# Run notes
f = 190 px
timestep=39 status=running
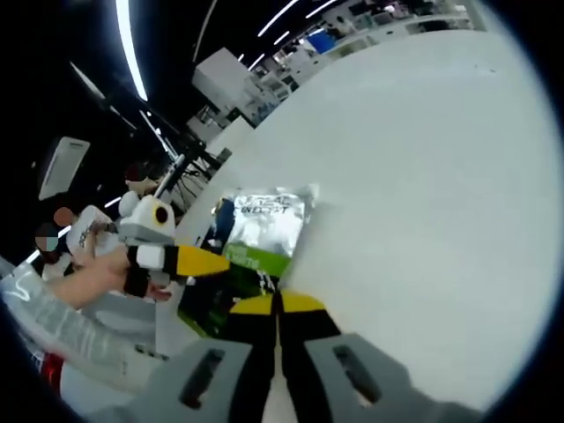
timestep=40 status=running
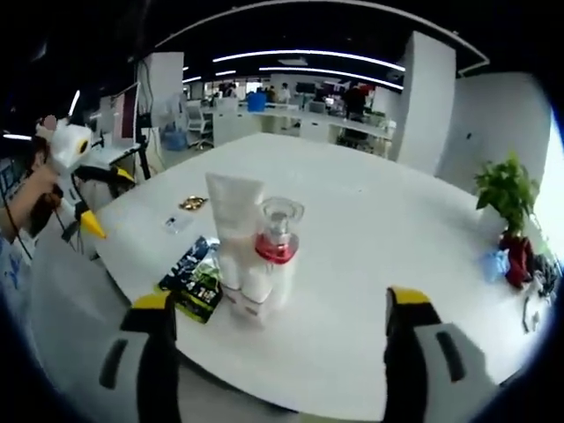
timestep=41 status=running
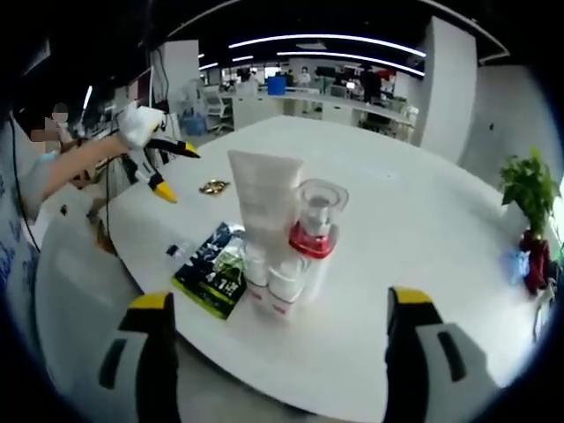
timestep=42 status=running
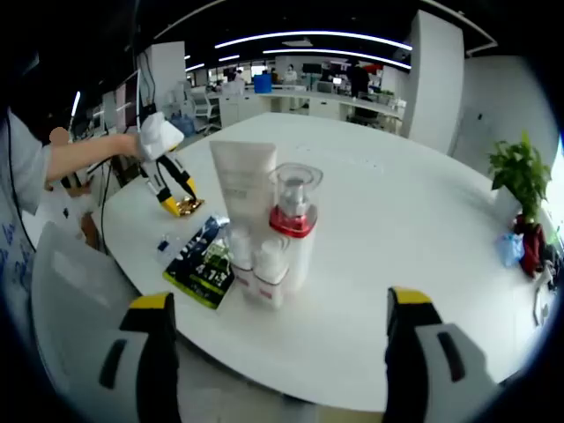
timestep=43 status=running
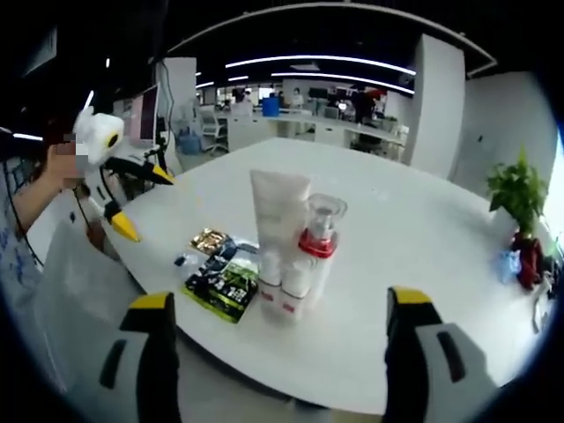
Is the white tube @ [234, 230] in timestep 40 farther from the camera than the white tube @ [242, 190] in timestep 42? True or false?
true
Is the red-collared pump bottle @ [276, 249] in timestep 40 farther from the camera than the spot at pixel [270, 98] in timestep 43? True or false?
false
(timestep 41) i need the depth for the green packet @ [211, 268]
0.262 m
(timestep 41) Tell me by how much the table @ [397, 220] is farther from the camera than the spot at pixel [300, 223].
0.199 m
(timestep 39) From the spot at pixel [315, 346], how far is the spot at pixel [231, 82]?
4.816 m
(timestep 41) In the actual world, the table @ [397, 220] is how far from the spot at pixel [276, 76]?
2.974 m
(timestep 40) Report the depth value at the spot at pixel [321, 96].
4.072 m
